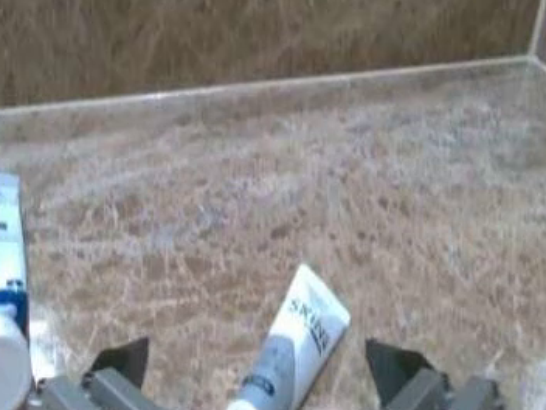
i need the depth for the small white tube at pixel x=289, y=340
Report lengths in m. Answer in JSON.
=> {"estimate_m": 0.24}
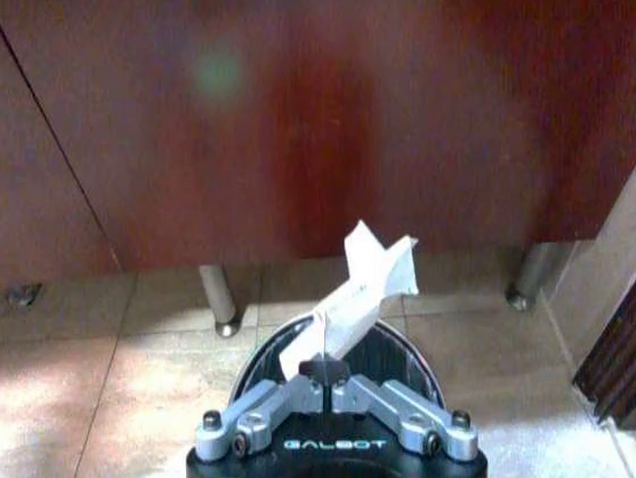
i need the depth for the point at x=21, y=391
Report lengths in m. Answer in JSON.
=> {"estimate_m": 0.72}
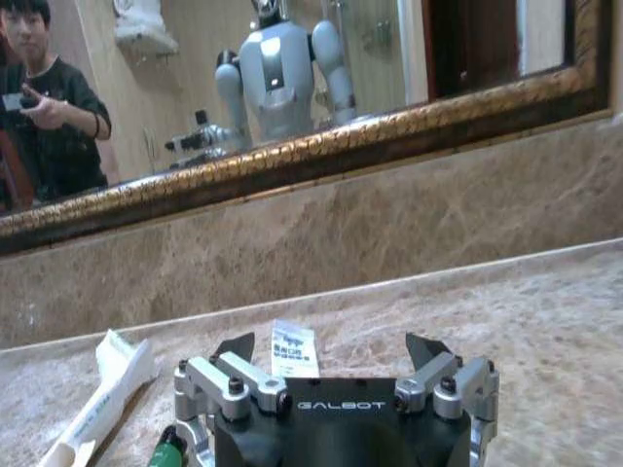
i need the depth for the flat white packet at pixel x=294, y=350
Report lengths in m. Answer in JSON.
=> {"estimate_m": 0.35}
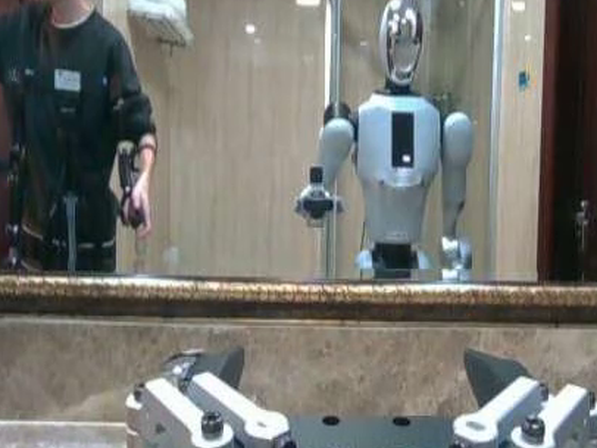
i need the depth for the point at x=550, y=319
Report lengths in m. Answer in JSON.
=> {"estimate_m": 0.63}
